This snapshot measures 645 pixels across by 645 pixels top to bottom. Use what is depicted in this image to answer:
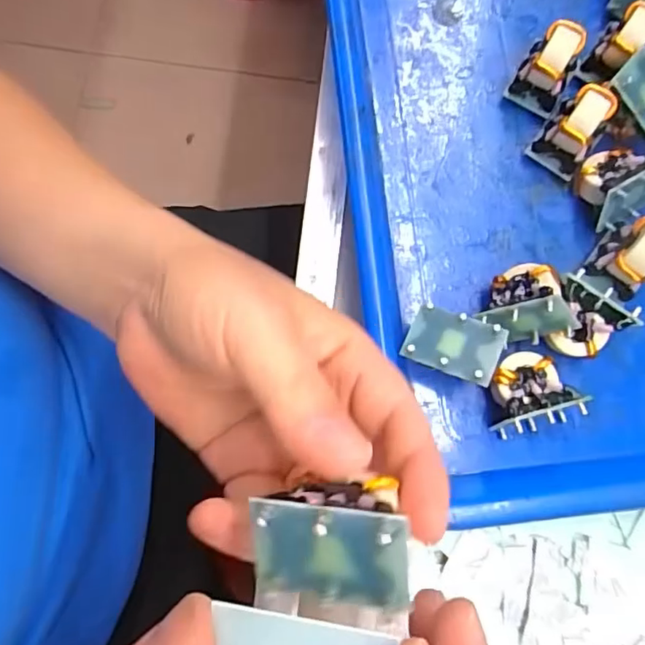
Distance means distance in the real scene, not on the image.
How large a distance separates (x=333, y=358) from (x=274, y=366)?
0.104 feet

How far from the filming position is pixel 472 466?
25.2 centimetres

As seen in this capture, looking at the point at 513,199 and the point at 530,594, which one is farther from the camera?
the point at 513,199

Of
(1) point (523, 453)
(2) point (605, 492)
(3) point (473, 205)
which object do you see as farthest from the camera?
(3) point (473, 205)

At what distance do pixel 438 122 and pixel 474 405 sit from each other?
0.483 feet

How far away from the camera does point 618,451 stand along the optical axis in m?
0.254

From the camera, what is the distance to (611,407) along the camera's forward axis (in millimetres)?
260

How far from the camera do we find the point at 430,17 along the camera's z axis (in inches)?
11.88

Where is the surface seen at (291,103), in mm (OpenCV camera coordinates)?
(-64, -454, 1147)

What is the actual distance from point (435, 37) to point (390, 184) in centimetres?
9.1

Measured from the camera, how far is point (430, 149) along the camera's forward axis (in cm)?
28.7

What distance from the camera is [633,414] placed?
0.854 feet

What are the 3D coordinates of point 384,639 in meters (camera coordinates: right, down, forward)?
(0.012, 0.062, 0.108)

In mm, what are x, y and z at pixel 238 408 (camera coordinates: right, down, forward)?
(-29, 29, 188)

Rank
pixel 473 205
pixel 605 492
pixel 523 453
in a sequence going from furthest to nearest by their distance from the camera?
1. pixel 473 205
2. pixel 523 453
3. pixel 605 492

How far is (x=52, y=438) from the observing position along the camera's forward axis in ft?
0.897

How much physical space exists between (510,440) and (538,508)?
0.115 feet

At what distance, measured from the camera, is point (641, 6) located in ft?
0.872

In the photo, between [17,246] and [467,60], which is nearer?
[17,246]

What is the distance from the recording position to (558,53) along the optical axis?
0.261 m

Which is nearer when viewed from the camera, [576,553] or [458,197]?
[576,553]

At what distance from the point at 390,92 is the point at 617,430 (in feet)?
0.665

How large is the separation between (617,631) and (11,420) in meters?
0.282
